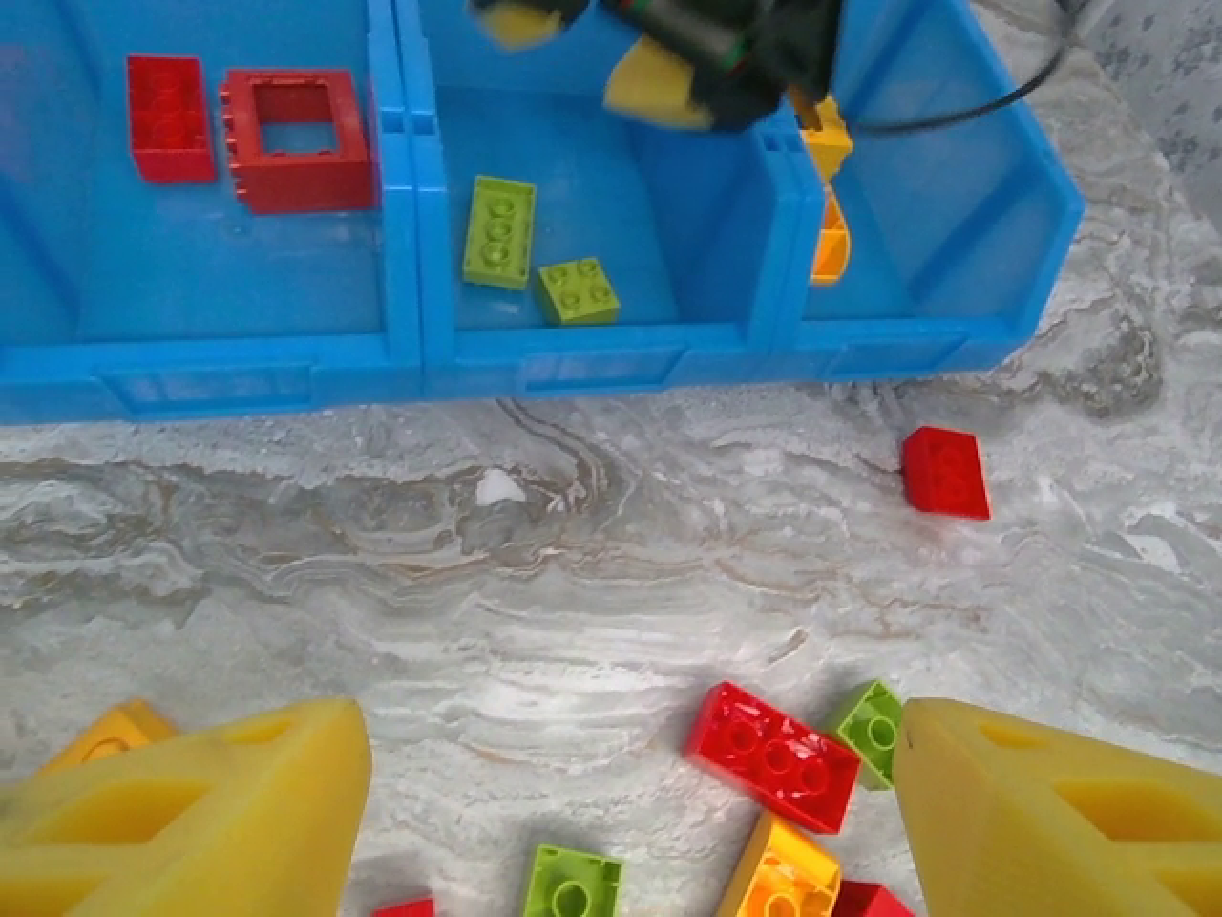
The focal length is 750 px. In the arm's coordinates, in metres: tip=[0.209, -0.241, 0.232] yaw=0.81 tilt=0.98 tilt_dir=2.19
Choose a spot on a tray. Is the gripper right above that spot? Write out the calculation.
Tray: pixel (251, 375)
Spot straight below the gripper: (475, 825)
Error right in the image: about -0.102 m
Error up in the image: about 0.147 m
Image right, in the arm's axes = (cos(yaw), sin(yaw)) = (cos(0.81), sin(0.81)) = (0.689, 0.724)
Image up, in the arm's axes = (-sin(yaw), cos(yaw)) = (-0.724, 0.689)
Move = error right * image right + error up * image up = -0.102 * (0.689, 0.724) + 0.147 * (-0.724, 0.689) = (-0.177, 0.027) m
New position = tip + move = (0.209, -0.241) + (-0.177, 0.027) = (0.032, -0.214) m
Length of the move = sqrt((-0.177)^2 + 0.027^2) = 0.179 m
Lined up (within 0.02 m)? 0.179 >= 0.02, so no
